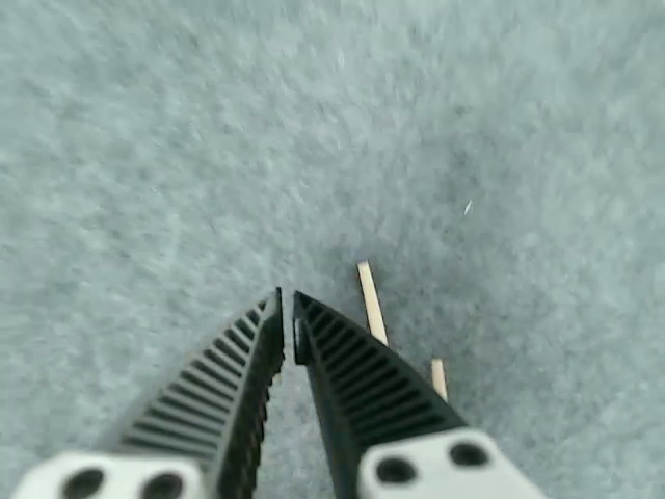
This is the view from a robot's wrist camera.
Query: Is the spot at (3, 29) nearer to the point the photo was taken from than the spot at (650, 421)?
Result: yep
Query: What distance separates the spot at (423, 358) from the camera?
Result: 20.8 cm
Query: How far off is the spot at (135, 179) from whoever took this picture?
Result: 17.6 cm
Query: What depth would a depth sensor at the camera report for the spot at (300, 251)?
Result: 19.2 cm
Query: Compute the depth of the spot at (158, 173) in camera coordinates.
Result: 17.8 cm
